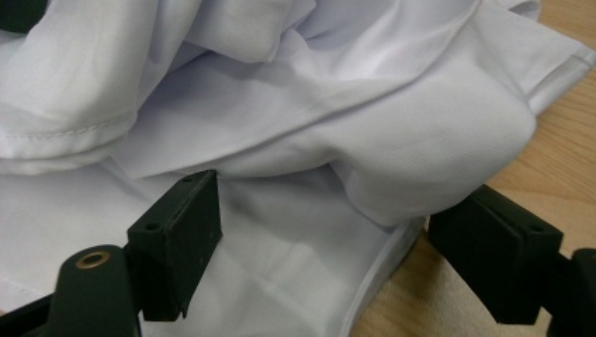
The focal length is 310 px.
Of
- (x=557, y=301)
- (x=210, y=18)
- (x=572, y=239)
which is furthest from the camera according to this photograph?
(x=572, y=239)

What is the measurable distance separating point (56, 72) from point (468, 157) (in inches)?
3.87

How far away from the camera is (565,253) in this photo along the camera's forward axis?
103 millimetres

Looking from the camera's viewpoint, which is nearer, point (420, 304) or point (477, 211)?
point (477, 211)

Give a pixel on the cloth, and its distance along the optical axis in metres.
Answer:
[316,127], 0.078 metres

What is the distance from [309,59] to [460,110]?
4.2cm

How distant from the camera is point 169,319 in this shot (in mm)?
65

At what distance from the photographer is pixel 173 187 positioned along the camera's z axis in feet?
0.262

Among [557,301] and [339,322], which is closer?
[557,301]

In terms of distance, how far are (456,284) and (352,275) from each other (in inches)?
1.34

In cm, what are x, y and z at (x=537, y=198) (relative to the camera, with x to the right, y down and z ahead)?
(9.0, 1.1, 11.4)

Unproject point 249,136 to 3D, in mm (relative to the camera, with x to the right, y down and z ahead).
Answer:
(-14, -9, 87)

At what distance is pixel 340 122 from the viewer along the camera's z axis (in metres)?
0.076

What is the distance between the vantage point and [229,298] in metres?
0.092

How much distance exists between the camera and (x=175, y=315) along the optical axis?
2.58 inches

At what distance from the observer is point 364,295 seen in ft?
0.306

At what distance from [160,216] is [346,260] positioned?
0.059m

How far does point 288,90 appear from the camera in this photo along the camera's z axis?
0.276ft
